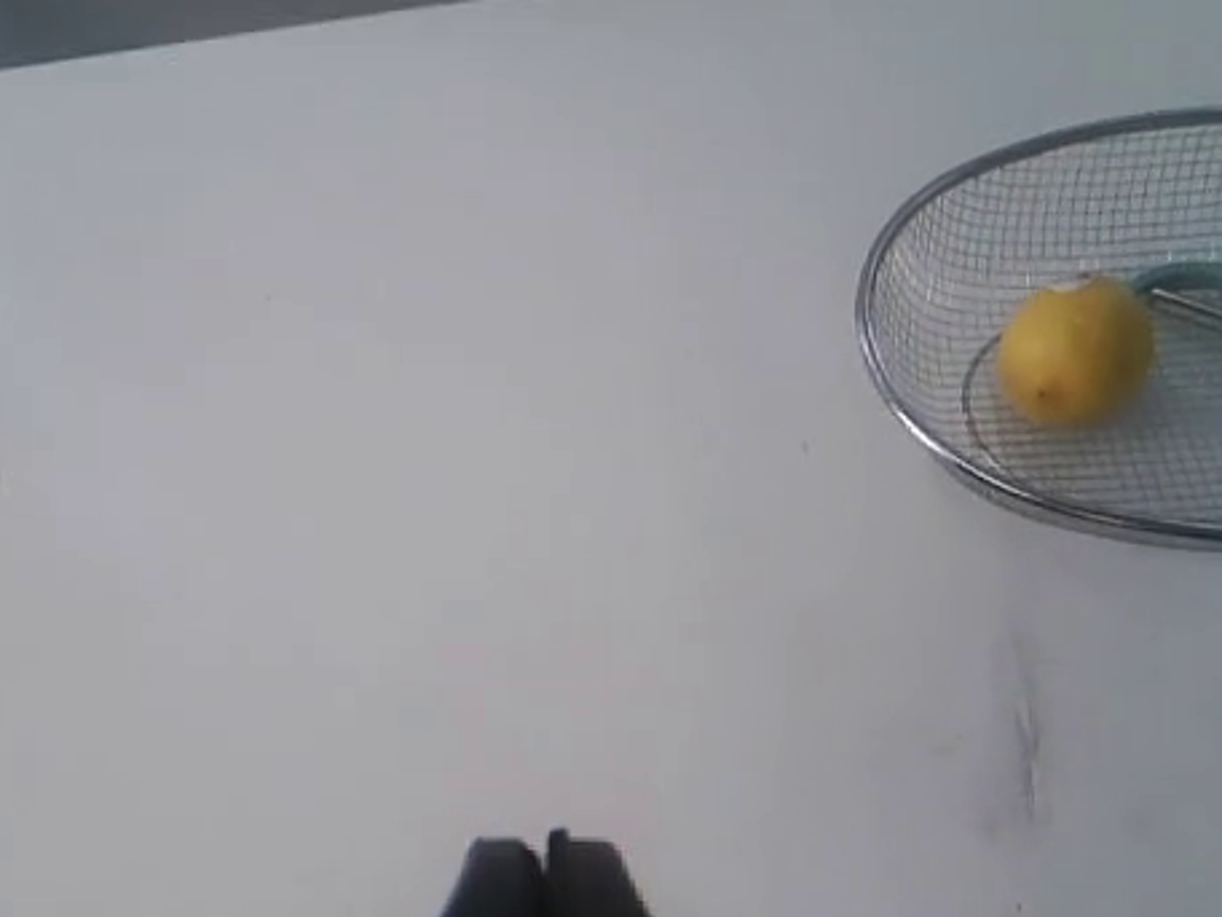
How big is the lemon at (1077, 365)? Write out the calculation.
True span ≈ 5.2 cm
Endpoints: (1062, 291), (1090, 422)
Span in pixels = √((1090 - 1062)² + (422 - 291)²) = 134 px
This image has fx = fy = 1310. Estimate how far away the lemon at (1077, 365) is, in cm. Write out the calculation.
Depth = focal length × true span / span in pixels = 1310 × 5.2 / 134 = 50.8 cm
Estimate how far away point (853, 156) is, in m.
0.661
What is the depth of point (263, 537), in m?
0.577
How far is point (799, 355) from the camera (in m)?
0.600
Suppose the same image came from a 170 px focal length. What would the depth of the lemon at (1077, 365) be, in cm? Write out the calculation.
Depth = focal length × true span / span in pixels = 170 × 5.2 / 134 = 6.6 cm
